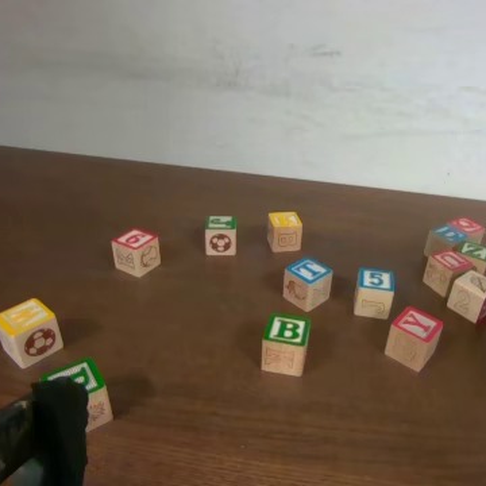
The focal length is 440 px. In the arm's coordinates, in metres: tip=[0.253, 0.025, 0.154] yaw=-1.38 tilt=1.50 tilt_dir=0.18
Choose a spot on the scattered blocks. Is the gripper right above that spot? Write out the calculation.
Scattered blocks: at (285, 343)
Going straight down, the gripper lands: below the picture
Error right in the picture ≈ 0.000 m
Error up in the picture ≈ 0.162 m
Picture right, in the arm's axes = (cos(yaw), sin(yaw)) = (cos(-1.38), sin(-1.38)) = (0.190, -0.982)
Picture up, in the arm's axes = (-sin(yaw), cos(yaw)) = (0.982, 0.190)
Move = error right × picture right + error up × picture up = 0.000 × (0.190, -0.982) + 0.162 × (0.982, 0.190) = (0.159, 0.031) m
Target = tip + move = (0.253, 0.025) + (0.159, 0.031) = (0.412, 0.056) m
Length of the move = √(0.159² + 0.031²) = 0.162 m
Lined up (within 0.02 m)? 0.162 ≥ 0.02, so no
